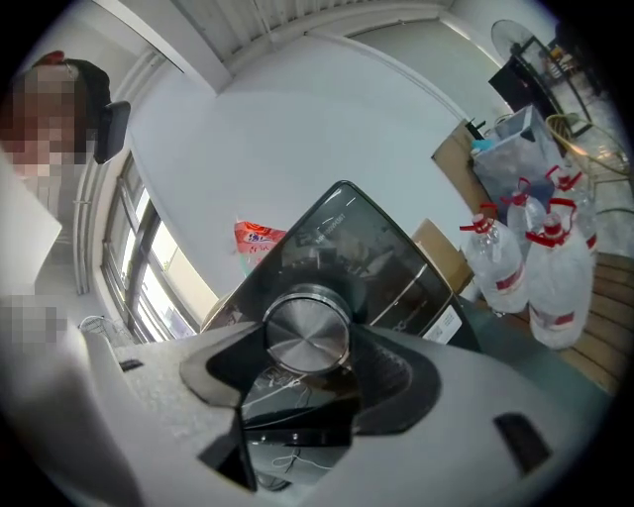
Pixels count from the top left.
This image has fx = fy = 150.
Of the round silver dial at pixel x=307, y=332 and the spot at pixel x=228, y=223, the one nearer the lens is the round silver dial at pixel x=307, y=332.
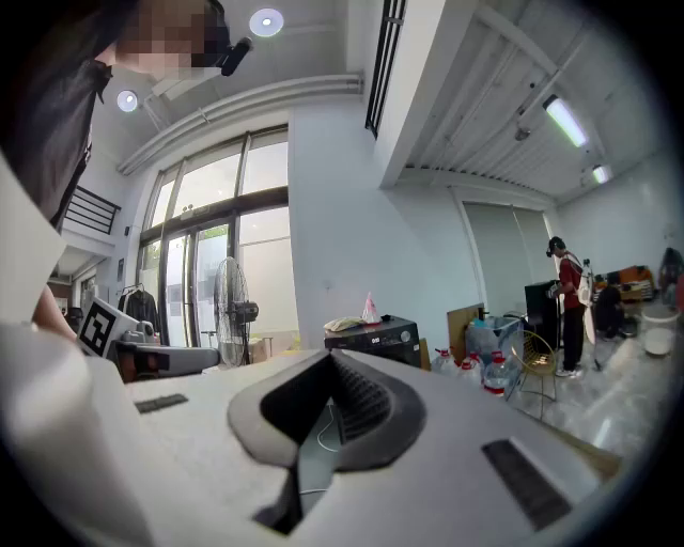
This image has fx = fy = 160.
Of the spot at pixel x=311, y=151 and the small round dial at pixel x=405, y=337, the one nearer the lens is the small round dial at pixel x=405, y=337.
